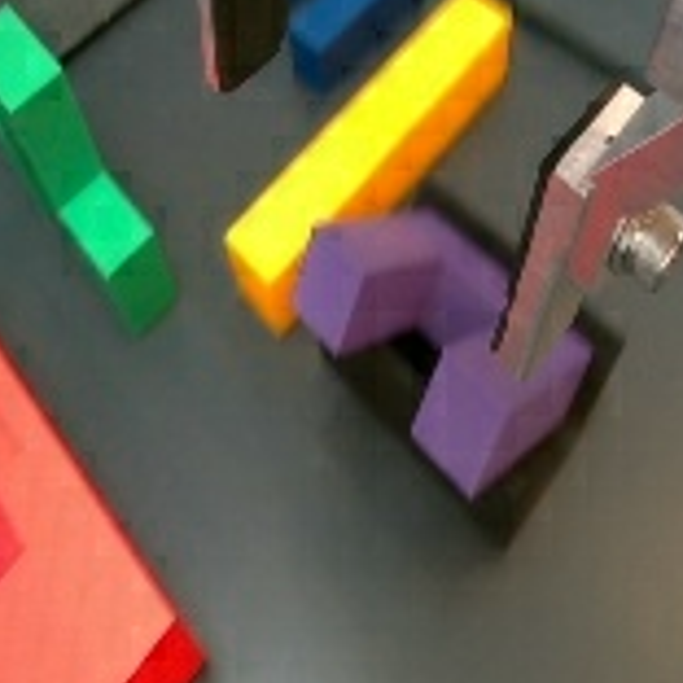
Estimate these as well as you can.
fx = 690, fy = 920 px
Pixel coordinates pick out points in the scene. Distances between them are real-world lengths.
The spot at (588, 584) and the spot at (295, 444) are 14.6 cm apart.
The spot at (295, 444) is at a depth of 34.9 cm.
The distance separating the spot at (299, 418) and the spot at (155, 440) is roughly 7.6 cm.
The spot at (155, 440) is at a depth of 35.6 cm.
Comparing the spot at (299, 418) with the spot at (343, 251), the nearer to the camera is the spot at (343, 251).
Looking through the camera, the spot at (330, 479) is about 34.0 cm away.
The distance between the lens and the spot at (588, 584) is 30.8 cm.
